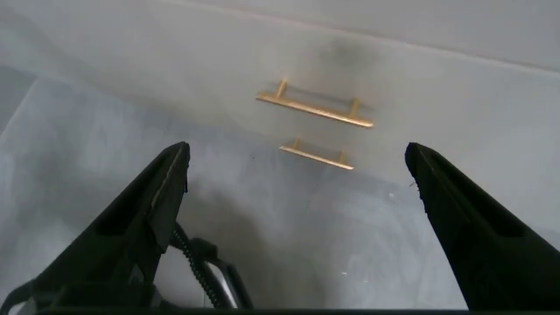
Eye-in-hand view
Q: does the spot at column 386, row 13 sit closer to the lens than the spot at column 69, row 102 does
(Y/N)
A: Y
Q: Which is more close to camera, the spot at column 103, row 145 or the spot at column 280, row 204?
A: the spot at column 280, row 204
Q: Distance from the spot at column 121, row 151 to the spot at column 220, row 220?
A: 39.1 cm
